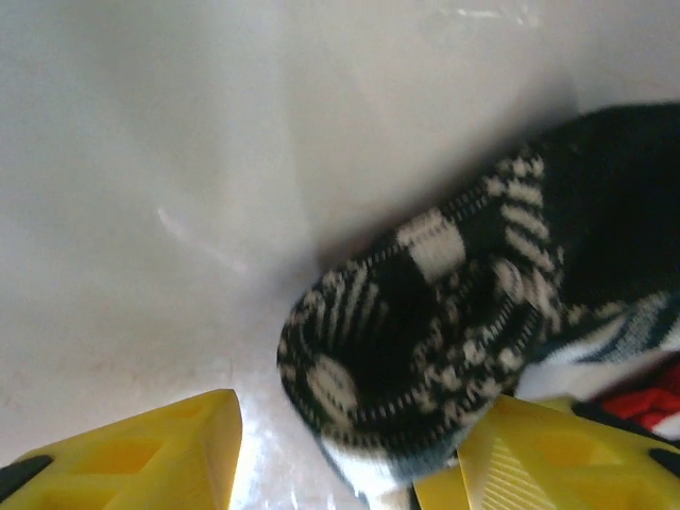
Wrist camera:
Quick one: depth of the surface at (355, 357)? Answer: Around 8.0 centimeters.
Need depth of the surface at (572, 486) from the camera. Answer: Somewhere near 5.6 centimeters.
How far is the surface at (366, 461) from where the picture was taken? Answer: About 7.3 centimeters.
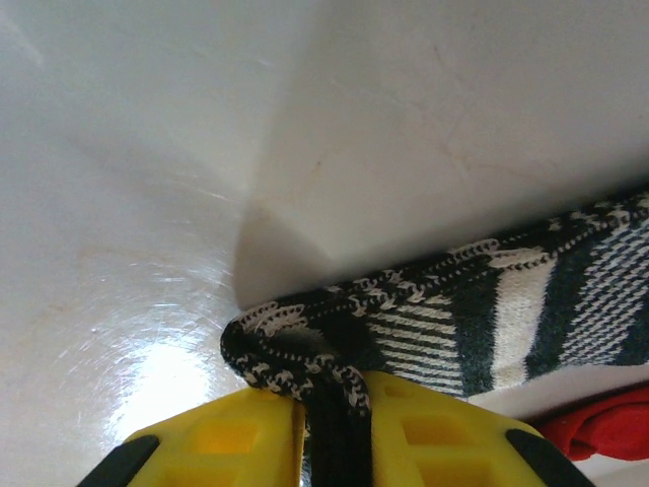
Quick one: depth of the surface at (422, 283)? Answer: Around 7.7 centimeters.
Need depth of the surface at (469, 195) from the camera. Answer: Somewhere near 7.2 centimeters.
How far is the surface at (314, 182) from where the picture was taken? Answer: About 6.3 centimeters.
